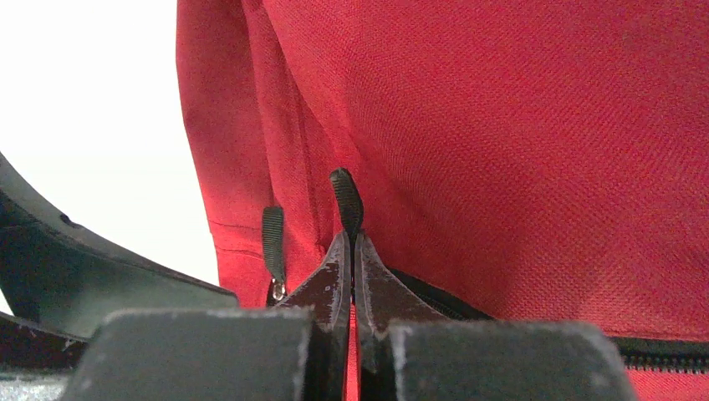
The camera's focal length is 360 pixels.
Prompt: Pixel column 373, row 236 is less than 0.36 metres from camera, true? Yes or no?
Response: Yes.

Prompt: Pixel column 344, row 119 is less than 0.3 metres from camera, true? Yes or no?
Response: Yes.

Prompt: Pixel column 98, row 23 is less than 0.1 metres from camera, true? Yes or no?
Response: No.

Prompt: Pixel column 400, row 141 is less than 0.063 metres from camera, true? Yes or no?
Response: No.

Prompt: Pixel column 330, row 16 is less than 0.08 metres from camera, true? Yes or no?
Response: No.

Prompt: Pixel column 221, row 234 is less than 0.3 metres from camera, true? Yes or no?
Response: Yes.

